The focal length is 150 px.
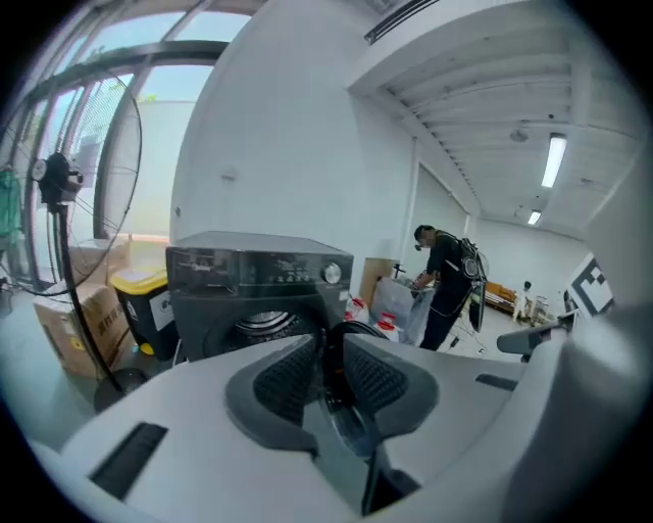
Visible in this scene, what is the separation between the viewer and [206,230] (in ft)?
2.87

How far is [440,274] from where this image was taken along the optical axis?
124.8 centimetres

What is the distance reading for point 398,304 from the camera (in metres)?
1.46

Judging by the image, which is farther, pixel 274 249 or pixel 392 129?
pixel 392 129

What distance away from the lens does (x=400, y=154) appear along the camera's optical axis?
151.8 cm

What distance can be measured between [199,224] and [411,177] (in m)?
2.27

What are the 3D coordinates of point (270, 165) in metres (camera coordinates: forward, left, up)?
(0.963, 0.399, 0.681)

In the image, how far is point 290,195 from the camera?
42.80 inches

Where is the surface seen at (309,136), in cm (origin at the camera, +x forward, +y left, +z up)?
(101.8, 13.5, 98.8)

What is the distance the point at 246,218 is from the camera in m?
0.98

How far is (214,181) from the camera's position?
81.9 cm

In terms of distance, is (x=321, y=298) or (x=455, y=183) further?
(x=455, y=183)

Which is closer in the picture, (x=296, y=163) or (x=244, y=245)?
(x=244, y=245)

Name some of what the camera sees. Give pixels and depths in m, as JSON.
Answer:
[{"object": "machine", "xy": [255, 271], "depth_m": 0.392}]

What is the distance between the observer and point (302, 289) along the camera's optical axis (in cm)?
47.1

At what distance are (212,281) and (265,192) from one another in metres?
0.86

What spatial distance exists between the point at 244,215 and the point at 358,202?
39.34 inches

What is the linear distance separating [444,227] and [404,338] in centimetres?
249.7
